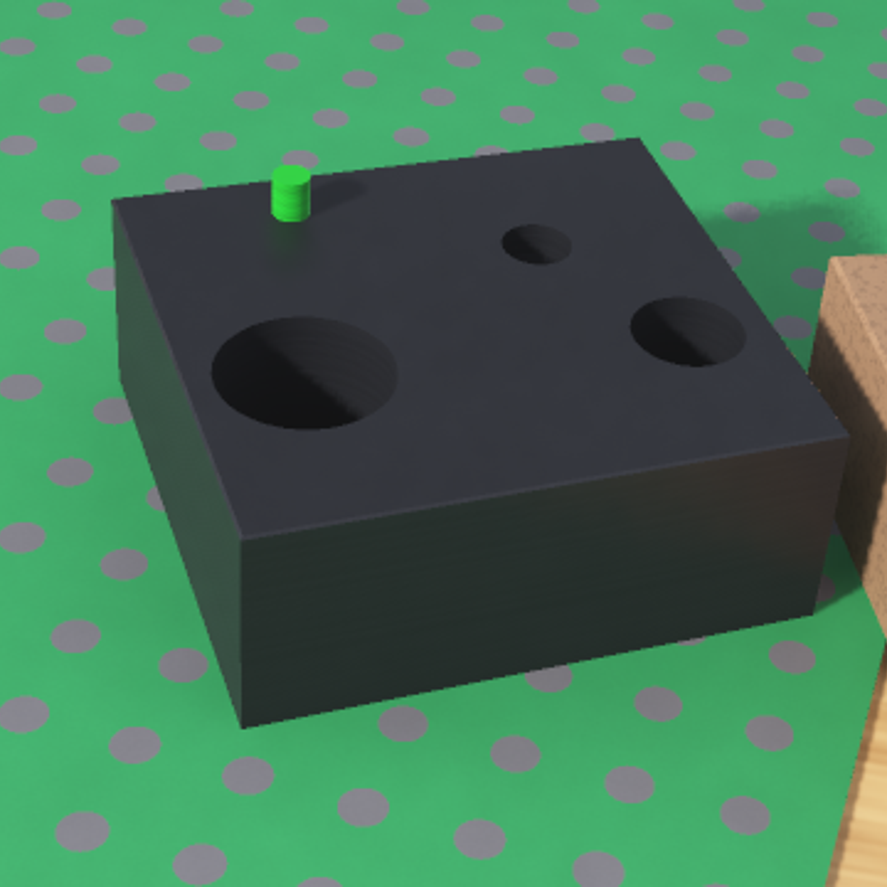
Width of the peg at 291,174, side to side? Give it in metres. 0.007
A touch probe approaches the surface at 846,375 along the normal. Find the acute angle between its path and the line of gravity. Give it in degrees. 90
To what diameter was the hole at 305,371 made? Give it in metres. 0.032
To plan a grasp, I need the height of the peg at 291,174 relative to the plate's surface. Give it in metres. 0.008
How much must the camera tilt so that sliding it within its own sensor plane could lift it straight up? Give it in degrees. 39
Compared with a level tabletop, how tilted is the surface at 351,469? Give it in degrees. 0
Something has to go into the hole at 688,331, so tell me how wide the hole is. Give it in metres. 0.021
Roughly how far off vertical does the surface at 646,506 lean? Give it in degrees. 0
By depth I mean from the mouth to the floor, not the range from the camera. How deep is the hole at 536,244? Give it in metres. 0.007
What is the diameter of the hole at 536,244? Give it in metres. 0.013
